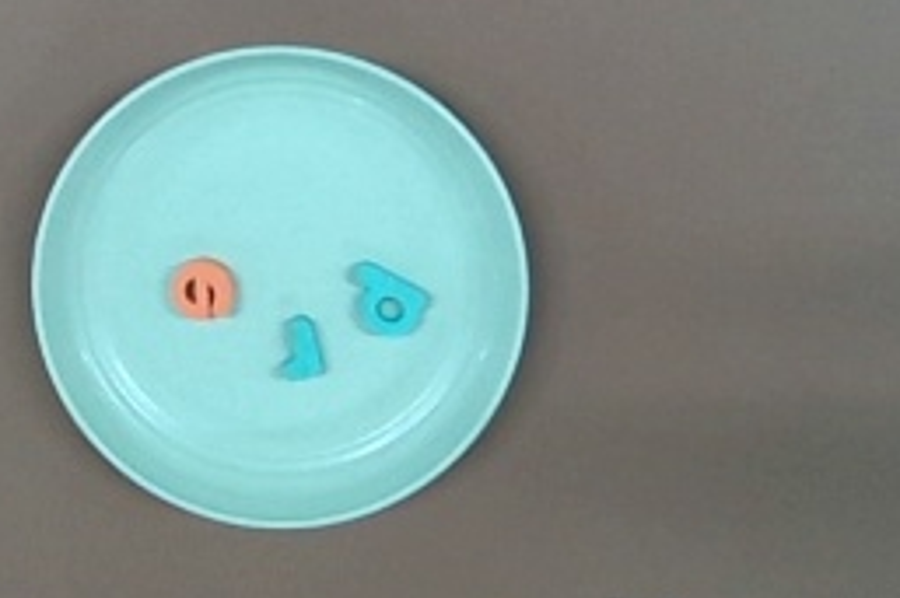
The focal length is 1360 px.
Confirm or deny: the blue plate at (302, 169) is wider than 30cm. -> nope
How far does the camera sit from the blue plate at (302, 169)? (in centimetres) Just the number. -> 55.6
